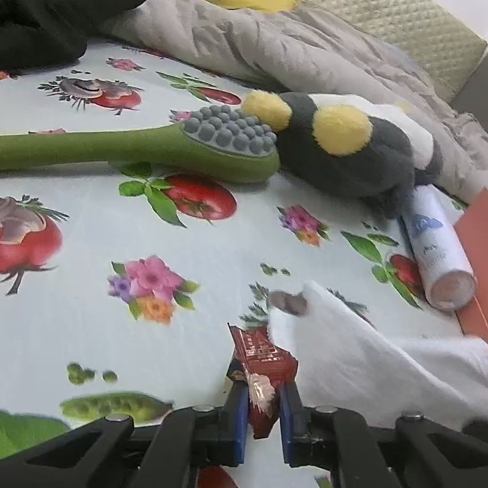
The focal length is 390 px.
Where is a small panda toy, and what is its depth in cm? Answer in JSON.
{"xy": [354, 148], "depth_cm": 34.5}
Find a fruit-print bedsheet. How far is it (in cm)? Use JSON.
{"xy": [16, 309], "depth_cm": 18.5}
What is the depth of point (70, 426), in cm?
16.1
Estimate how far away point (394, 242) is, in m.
0.46
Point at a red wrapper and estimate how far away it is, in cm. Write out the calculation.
Location: (270, 366)
Edges: (246, 381), (297, 370)
Size in the image = sqrt((297 - 246)^2 + (381 - 370)^2) = 52 px
Real size ≈ 2.1 cm
Depth = focal length * real size / size in the image = 390 * 2.1 / 52 = 15.8 cm
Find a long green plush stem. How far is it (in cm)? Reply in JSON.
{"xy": [220, 164], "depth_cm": 34.2}
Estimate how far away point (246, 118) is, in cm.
37.1
